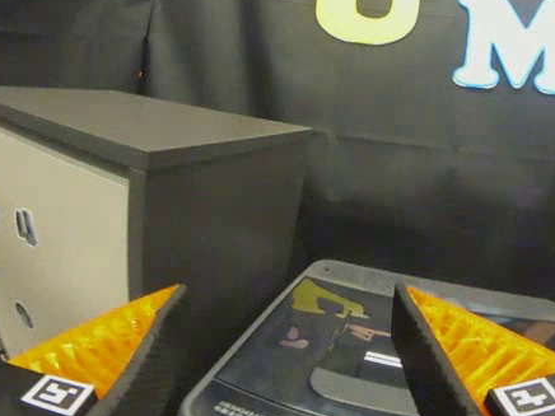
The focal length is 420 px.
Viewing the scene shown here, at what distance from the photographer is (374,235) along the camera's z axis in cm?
103.2

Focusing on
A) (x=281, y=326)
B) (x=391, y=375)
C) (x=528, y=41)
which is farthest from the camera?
(x=528, y=41)

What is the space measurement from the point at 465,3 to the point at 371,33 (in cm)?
27.6

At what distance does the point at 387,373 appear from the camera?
38.5 centimetres

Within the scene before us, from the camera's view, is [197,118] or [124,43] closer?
[197,118]

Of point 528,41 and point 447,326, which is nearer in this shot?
point 447,326

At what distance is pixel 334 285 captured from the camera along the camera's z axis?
1.829 ft

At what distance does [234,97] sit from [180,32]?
0.279 m

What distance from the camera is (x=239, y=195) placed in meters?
0.413

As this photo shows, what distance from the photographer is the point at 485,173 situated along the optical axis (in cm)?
91.6

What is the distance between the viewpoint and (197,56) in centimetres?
109.0

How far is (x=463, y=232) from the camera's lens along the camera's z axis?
37.47 inches

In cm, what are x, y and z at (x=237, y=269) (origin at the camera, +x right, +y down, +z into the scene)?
(-4.4, 7.8, 45.6)

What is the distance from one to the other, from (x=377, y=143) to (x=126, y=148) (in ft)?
2.680

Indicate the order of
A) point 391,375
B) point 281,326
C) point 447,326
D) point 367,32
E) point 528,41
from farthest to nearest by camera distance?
1. point 367,32
2. point 528,41
3. point 281,326
4. point 391,375
5. point 447,326

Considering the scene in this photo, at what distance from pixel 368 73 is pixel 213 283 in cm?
81.0

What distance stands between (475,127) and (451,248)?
0.347 metres

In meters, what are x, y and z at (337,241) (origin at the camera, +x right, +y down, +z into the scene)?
(0.154, 0.101, 1.069)

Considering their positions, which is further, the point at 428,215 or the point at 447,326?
the point at 428,215

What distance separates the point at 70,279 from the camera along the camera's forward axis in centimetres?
36.3

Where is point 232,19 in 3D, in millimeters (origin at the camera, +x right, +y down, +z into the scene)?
(-135, -595, 1046)

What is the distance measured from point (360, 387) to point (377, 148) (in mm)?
760

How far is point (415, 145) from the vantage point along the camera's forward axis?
3.185ft
